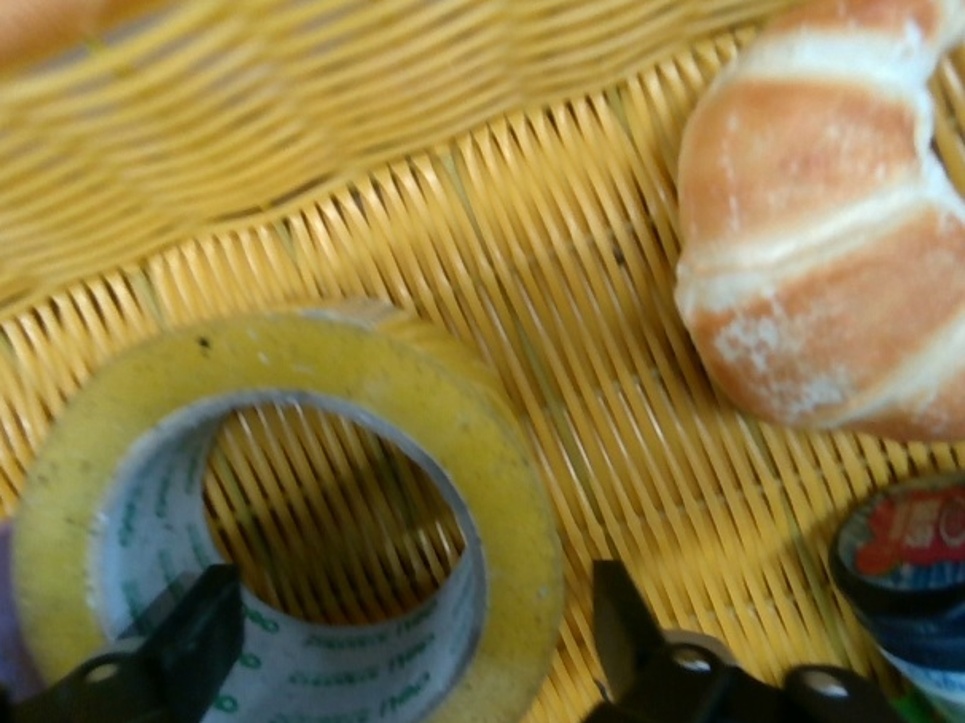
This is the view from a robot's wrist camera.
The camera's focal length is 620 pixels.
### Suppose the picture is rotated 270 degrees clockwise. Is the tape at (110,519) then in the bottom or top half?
bottom

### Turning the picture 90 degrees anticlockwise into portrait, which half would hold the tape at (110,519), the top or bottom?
bottom

